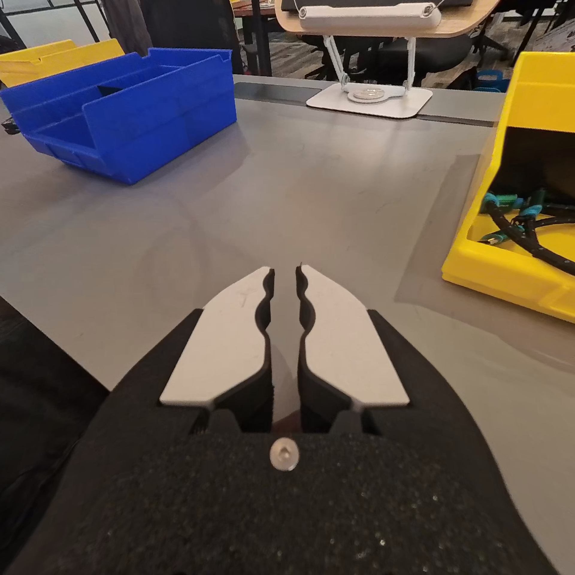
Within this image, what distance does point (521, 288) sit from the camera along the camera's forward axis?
0.166 m

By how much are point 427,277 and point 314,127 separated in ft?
1.209

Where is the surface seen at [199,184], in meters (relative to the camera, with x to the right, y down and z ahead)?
(-0.128, -0.149, 0.350)

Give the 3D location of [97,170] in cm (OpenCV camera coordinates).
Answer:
(-27.2, -16.7, 34.5)

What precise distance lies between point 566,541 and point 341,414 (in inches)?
6.42

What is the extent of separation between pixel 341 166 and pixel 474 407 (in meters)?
0.322

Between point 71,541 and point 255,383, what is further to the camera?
point 255,383

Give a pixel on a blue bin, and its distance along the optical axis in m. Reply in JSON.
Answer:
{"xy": [134, 124], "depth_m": 0.326}

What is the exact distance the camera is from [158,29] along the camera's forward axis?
1.301 m

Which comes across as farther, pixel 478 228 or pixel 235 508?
pixel 478 228

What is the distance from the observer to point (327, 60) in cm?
242.0

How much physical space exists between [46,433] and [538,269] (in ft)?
1.376

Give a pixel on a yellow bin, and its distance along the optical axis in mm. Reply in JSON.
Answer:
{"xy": [497, 264], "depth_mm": 162}

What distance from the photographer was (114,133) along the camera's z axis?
31.0cm

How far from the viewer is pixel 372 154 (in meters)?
0.365

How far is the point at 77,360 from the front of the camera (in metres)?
0.195

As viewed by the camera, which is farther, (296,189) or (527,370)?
(296,189)

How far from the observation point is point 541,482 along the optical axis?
0.130 meters

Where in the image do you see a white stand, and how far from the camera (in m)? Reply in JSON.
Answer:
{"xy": [370, 96], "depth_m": 0.487}

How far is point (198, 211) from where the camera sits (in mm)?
308
